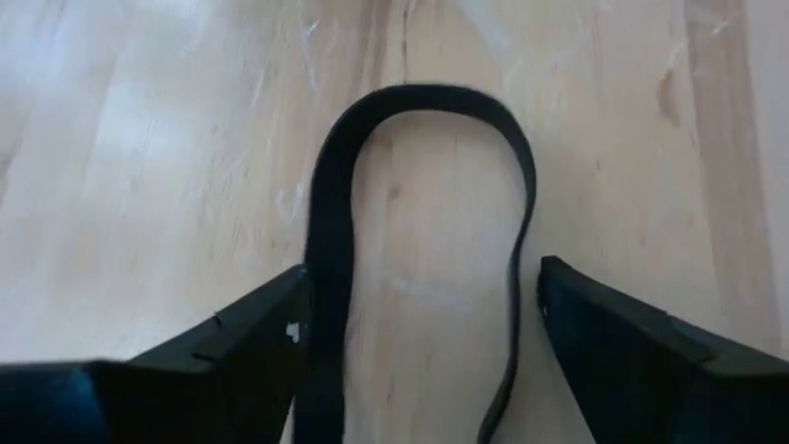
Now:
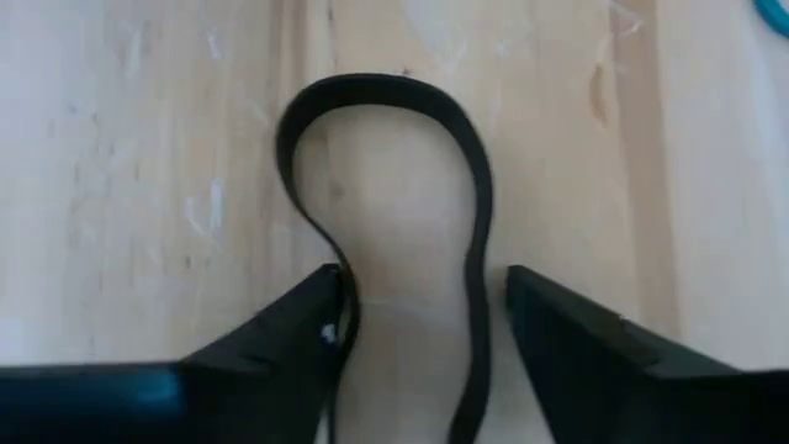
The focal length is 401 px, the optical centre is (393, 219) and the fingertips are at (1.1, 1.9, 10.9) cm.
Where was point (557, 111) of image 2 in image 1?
[624, 117]
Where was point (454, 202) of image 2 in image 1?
[505, 202]
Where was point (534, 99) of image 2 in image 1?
[598, 107]
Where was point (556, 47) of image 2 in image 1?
[624, 59]
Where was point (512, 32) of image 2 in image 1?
[569, 44]
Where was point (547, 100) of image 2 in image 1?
[613, 107]
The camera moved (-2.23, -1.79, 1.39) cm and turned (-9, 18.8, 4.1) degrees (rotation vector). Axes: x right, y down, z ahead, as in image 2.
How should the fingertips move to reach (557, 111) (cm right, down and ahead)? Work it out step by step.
In image 1: (624, 117)
Lens distortion: small
With the camera's turn undone = (624, 117) rotated by (9, -18.8, -4.1) degrees = (470, 52)
Shift in x = 470 - 557 = -87 px
Pixels from centre = 470 - 393 = 77 px
Depth = (focal length · move right - pixels from centre · move ahead) / shift = (401 · (-2.23) - 77 · 1.39) / (-87) = (-894.23 - 107.03) / (-87) = -1001.26 / (-87) = 11.5 cm
Right of the camera = (x - centre x) · depth / focal length = (557 - 393) · 11.5 / 401 = 4.7 cm
Down from the camera = (y - centre y) · depth / focal length = (111 - 219) · 11.5 / 401 = -3.1 cm
Offset = (right, down, depth) - fingertips = (4.7, -3.1, 11.5) - (1.1, 1.9, 10.9) = (3.6, -5.0, 0.6) cm
Between the fingers? no
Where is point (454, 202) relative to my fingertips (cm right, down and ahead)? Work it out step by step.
In image 1: (505, 202)
Lens distortion: small
With the camera's turn undone = (505, 202) rotated by (9, -18.8, -4.1) degrees = (368, 136)
Shift in x = 368 - 454 = -86 px
Pixels from centre = 368 - 393 = -25 px
Depth = (focal length · move right - pixels from centre · move ahead) / shift = (401 · (-2.23) - (-25) · 1.39) / (-86) = (-894.23 - (-34.75)) / (-86) = -859.48 / (-86) = 10.0 cm
Right of the camera = (x - centre x) · depth / focal length = (454 - 393) · 10.0 / 401 = 1.5 cm
Down from the camera = (y - centre y) · depth / focal length = (202 - 219) · 10.0 / 401 = -0.4 cm
Offset = (right, down, depth) - fingertips = (1.5, -0.4, 10.0) - (1.1, 1.9, 10.9) = (0.4, -2.3, -0.9) cm
Between the fingers? no
